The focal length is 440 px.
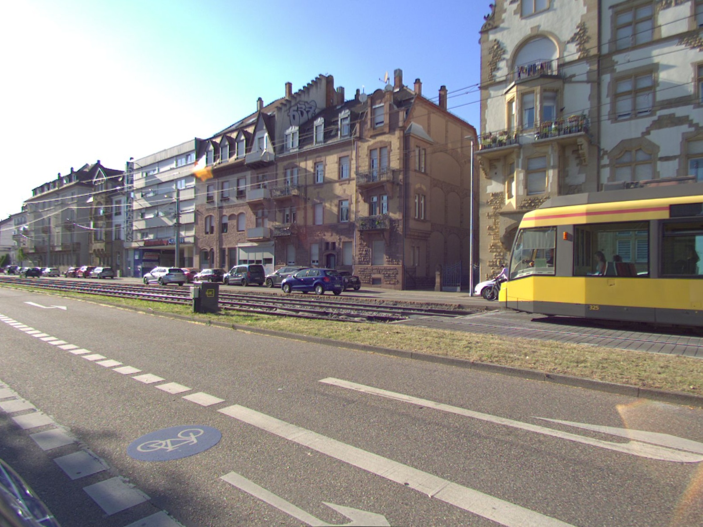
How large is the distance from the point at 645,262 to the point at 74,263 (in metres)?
86.9

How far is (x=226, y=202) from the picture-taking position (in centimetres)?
4638

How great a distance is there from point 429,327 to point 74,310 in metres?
12.4

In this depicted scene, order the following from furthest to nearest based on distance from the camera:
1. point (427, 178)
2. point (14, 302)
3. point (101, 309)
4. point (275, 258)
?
point (275, 258) → point (427, 178) → point (14, 302) → point (101, 309)

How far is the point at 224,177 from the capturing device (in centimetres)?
4674

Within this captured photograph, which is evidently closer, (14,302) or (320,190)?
(14,302)

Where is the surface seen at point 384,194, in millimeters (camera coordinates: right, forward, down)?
(2450, 32575, -4978)

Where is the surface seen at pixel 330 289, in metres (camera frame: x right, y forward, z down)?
(-1.08, 22.71, 1.32)

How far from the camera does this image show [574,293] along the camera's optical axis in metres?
10.8

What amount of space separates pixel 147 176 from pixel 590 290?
6073 cm

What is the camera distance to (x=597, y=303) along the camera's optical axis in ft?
34.2

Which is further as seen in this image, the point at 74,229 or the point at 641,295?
the point at 74,229

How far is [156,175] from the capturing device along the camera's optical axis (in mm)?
56999

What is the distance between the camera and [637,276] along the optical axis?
985 centimetres

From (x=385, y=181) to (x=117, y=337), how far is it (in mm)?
24412

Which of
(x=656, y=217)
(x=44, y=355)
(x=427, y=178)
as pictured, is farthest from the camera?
(x=427, y=178)

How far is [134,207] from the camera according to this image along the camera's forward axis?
61151 millimetres

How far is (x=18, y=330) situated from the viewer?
10.5 meters

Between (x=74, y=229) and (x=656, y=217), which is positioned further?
(x=74, y=229)

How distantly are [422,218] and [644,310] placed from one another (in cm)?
2386

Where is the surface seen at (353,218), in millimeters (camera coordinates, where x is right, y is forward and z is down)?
(131, 34748, -3496)

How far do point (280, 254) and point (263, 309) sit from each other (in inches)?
943

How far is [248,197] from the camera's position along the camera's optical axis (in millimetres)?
42699
